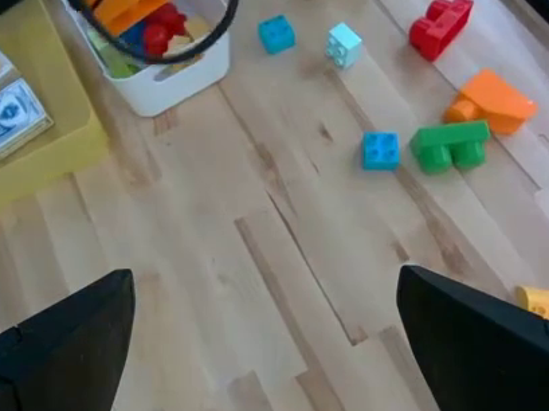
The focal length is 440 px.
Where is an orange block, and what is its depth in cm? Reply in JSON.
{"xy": [489, 101], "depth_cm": 41.5}
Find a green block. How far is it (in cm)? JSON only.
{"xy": [447, 144], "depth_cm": 40.8}
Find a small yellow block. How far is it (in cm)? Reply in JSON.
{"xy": [546, 302], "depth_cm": 36.2}
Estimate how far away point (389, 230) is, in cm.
41.7
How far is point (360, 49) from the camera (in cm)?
46.6
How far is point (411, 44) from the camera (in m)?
0.48
